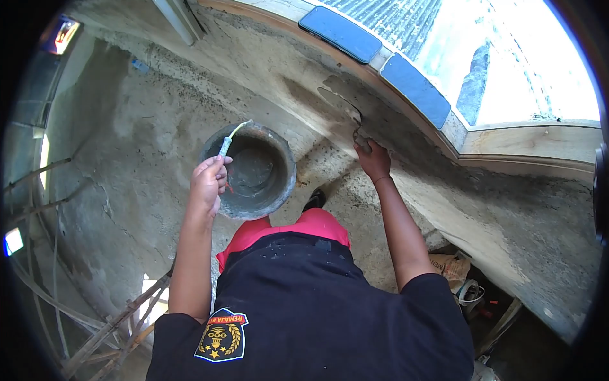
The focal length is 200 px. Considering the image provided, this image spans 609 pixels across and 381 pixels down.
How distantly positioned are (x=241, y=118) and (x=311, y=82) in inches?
34.13

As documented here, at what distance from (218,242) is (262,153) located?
978 mm

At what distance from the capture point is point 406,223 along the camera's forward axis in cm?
41.7

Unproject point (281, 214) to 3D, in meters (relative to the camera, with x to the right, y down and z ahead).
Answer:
(-0.160, 0.162, 1.354)

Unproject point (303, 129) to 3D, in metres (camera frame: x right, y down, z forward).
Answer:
(-0.006, -0.390, 1.219)

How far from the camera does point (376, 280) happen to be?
1483 millimetres

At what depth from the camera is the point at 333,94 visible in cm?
51.8

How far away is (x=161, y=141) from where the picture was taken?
3.971 ft

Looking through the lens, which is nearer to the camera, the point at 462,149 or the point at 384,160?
the point at 462,149

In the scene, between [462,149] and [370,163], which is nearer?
[462,149]

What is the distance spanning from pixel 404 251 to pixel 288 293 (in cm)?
27.9

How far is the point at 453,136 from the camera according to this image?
1.048 feet

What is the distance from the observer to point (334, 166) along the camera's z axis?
130.7 cm

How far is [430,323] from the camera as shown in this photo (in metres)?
0.179

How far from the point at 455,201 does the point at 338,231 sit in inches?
17.83

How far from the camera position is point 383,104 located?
381 mm

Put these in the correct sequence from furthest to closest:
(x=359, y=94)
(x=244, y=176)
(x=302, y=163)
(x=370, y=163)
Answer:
(x=302, y=163) → (x=244, y=176) → (x=370, y=163) → (x=359, y=94)

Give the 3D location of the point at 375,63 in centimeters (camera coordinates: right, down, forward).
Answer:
(13.1, -23.5, 29.4)

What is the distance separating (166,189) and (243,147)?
1.022m

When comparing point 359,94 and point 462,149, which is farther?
point 359,94

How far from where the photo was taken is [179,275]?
0.946ft

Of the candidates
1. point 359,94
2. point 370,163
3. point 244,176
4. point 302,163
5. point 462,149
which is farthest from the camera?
point 302,163

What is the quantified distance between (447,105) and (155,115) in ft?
5.772
